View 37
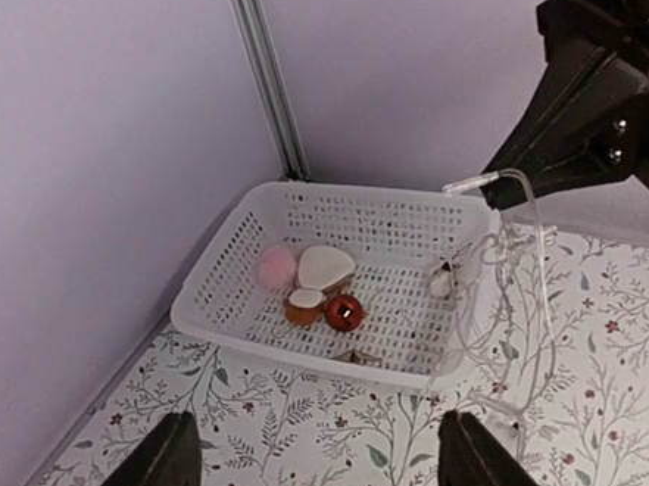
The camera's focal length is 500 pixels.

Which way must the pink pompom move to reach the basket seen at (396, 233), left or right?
Right.
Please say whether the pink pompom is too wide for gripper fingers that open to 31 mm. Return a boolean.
True
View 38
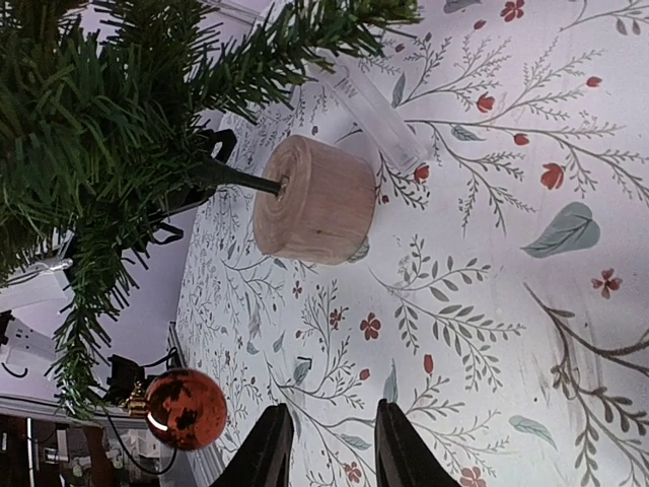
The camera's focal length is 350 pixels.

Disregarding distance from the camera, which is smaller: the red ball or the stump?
The red ball.
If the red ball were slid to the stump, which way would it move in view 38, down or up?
Up.
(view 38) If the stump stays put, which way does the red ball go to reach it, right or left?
Right.
